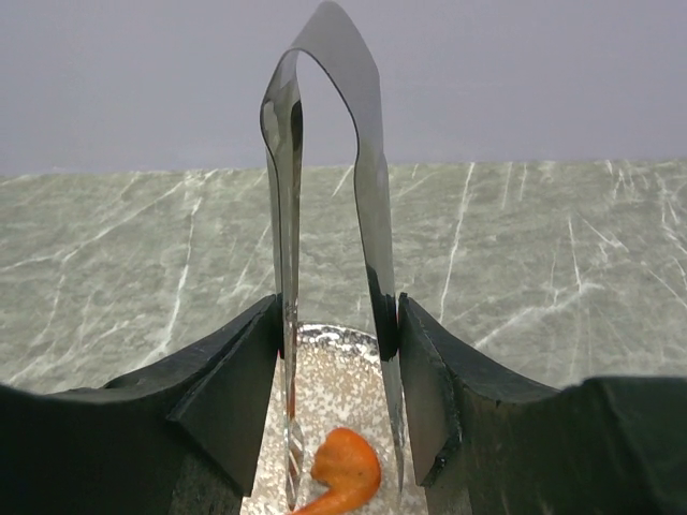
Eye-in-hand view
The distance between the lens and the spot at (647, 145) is 0.498 m.
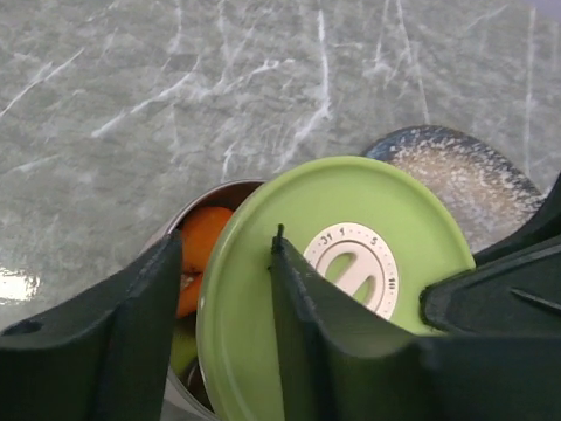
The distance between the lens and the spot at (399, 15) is 0.437 m.
